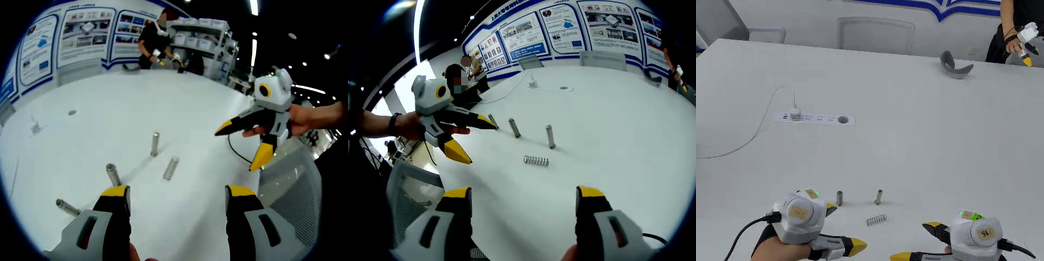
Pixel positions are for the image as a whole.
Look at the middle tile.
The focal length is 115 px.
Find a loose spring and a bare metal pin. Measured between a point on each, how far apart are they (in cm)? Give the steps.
Loose spring: pixel (536, 160), depth ≈ 23.2 cm
Bare metal pin: pixel (550, 137), depth ≈ 22.7 cm
Gap in the image plane ≈ 5.6 cm
Depth gap = 23.2 - 22.7 = 0.5 cm
Straight-line distance = √(gap in the image plane² + depth gap²) = √(5.6² + 0.5²) = 5.6 cm
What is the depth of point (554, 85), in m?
0.531
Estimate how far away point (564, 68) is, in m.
0.815
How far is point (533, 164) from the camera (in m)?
0.231
